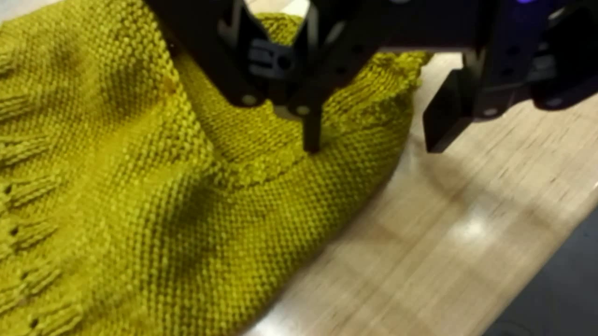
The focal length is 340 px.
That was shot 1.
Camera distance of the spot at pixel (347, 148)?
Around 15.4 centimeters.

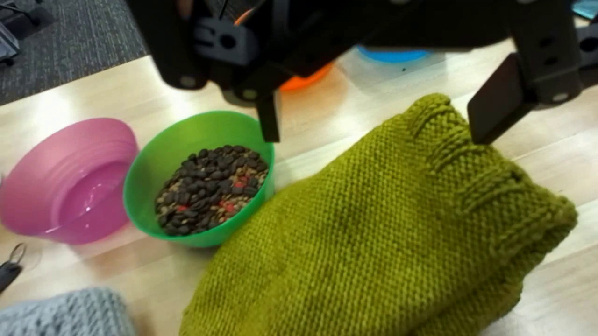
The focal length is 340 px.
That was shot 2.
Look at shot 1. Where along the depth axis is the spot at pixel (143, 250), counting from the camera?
Around 14.0 centimeters.

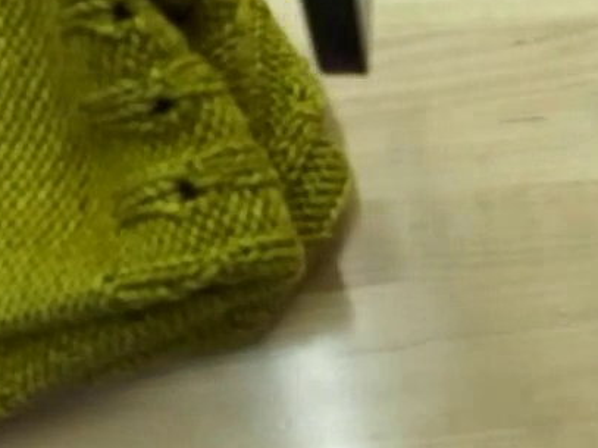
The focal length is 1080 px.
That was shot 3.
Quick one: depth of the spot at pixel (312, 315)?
Around 27.7 centimeters.

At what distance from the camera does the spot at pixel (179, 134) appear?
Around 24.3 centimeters.

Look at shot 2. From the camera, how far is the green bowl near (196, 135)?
Around 36.6 centimeters.

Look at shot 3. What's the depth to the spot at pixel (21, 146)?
Around 25.0 centimeters.

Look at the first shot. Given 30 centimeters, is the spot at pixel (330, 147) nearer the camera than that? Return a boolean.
True

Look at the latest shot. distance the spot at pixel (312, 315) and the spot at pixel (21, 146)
Around 8.1 centimeters.

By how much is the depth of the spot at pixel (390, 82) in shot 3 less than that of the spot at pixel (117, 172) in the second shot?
11.6 centimeters.

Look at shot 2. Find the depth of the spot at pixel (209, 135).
Around 36.7 centimeters.

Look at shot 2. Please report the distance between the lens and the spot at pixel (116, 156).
Around 40.3 centimeters.

